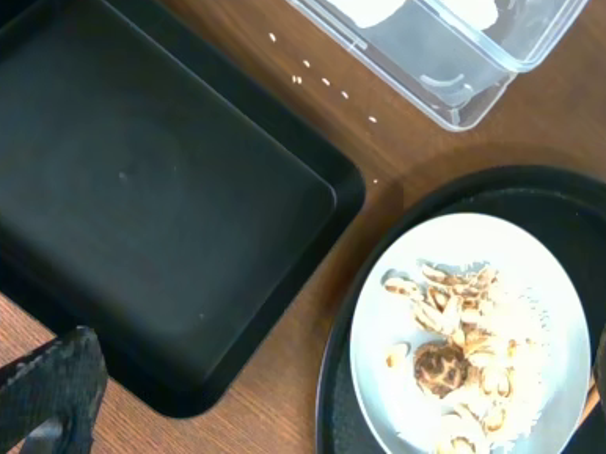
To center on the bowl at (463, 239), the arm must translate right.
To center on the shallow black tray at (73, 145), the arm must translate left.
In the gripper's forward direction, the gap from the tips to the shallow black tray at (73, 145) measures 232 millimetres.
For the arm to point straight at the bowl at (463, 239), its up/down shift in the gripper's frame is 137 millimetres down.
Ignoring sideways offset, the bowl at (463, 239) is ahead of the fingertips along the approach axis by 244 millimetres.
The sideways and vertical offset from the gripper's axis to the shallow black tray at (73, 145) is 182 millimetres to the left and 57 millimetres down.
